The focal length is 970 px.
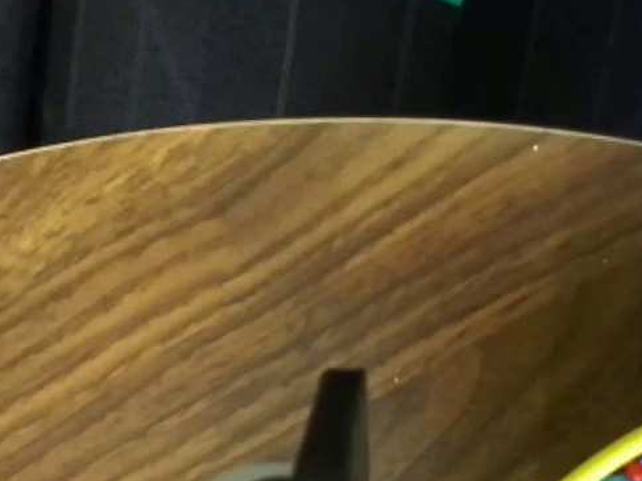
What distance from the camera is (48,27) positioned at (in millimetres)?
1260

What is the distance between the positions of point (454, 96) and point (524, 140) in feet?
3.33

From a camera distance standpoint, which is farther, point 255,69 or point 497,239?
point 255,69

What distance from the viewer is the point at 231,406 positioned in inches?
9.34

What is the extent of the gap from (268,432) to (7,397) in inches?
2.50

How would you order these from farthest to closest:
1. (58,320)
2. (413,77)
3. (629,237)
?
(413,77)
(58,320)
(629,237)

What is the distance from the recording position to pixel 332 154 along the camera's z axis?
0.738 feet

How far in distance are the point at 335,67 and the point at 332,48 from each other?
2.4 cm

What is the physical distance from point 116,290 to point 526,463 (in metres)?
0.11

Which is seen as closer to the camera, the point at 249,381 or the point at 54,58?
the point at 249,381

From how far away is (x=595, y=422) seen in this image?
0.23 meters

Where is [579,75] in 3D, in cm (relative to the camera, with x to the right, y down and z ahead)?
(32.5, -20.8, 119.2)

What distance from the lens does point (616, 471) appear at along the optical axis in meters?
0.19

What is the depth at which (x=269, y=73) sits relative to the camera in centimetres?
123.7

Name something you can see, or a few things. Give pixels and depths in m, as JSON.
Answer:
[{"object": "table", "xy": [61, 324], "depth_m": 0.240}]

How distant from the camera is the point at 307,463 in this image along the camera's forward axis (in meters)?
0.13

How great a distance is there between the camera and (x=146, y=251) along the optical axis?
0.770ft

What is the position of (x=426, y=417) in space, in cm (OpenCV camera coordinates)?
(2.6, 4.3, 23.1)
